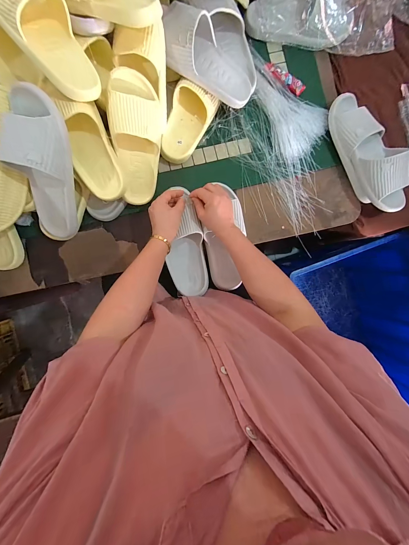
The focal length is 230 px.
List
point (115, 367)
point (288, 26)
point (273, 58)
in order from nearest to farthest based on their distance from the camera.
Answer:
point (115, 367), point (288, 26), point (273, 58)

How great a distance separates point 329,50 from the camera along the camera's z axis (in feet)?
1.820

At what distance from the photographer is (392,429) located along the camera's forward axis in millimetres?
207

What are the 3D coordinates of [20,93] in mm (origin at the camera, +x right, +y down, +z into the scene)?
(-301, -298, 373)

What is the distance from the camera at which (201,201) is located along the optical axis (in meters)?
0.498

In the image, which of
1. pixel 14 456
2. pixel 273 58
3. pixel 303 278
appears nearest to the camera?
pixel 14 456

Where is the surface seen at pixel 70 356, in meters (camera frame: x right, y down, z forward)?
(-0.168, 0.105, 0.306)

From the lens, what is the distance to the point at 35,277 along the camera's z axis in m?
0.563

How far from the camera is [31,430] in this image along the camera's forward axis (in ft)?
0.773

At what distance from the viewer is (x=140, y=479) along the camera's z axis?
19.4 centimetres

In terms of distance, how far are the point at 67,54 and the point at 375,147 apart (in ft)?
2.269

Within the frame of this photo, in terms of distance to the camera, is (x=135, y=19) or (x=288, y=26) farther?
(x=288, y=26)

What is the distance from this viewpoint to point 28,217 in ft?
1.766

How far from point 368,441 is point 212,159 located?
590mm

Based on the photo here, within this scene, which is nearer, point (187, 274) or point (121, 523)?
point (121, 523)

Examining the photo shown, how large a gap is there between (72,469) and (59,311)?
1010 mm

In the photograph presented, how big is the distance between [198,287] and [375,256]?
83.1 centimetres

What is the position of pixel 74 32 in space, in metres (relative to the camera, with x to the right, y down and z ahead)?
(-0.238, -0.442, 0.403)

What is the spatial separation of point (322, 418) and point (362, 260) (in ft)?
3.312

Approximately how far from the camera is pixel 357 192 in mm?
580

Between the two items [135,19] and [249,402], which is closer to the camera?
[249,402]

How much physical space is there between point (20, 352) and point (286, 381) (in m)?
1.229

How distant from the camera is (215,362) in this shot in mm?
286
